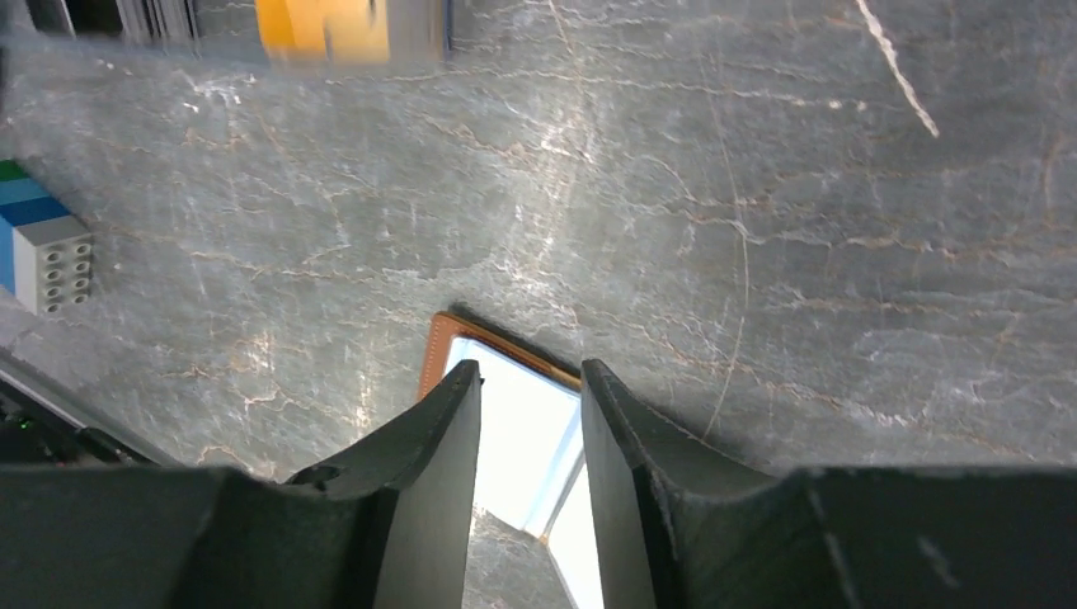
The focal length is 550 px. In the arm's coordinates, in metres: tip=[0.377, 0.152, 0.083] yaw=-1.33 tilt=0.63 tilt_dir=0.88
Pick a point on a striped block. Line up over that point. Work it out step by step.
Striped block: pixel (46, 241)
Where the gripper would land: (610, 284)
Gap right in the image: about -0.351 m
Gap up in the image: about -0.017 m (as if seen from straight overhead; perspective puts the point's pixel above the landing spot)
Image right, in the arm's axes = (cos(yaw), sin(yaw)) = (cos(-1.33), sin(-1.33)) = (0.238, -0.971)
Image up, in the arm's axes = (-sin(yaw), cos(yaw)) = (0.971, 0.238)
Move = gap right * image right + gap up * image up = -0.351 * (0.238, -0.971) + (-0.017) * (0.971, 0.238) = (-0.100, 0.337) m
Goal = tip + move = (0.377, 0.152) + (-0.100, 0.337) = (0.277, 0.489) m
Length of the move = sqrt((-0.100)^2 + 0.337^2) = 0.352 m
Lined up to begin with (within 0.02 m)? 0.352 >= 0.02, so no
